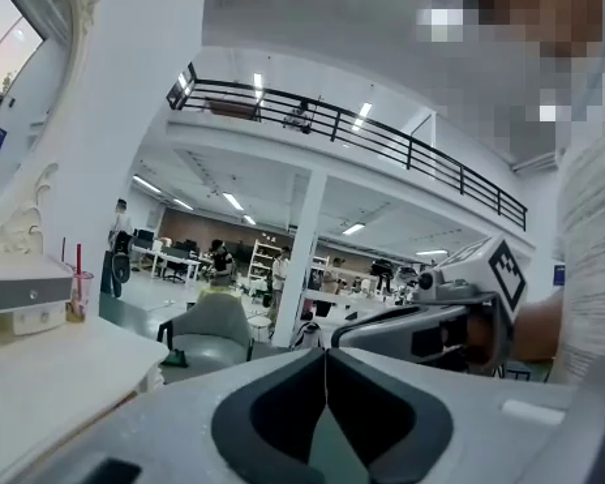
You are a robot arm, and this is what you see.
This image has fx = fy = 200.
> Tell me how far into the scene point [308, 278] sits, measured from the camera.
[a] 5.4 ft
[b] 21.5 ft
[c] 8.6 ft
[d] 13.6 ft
[c]
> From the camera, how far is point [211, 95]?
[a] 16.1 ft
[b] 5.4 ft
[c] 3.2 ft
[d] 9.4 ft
[d]
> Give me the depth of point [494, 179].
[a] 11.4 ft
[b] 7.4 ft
[a]
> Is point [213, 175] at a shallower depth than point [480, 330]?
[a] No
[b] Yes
[a]
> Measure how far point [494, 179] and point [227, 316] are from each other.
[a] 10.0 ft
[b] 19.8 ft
[b]
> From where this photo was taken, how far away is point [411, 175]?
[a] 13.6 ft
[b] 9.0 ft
[b]
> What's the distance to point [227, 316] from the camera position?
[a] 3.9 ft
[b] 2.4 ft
[a]
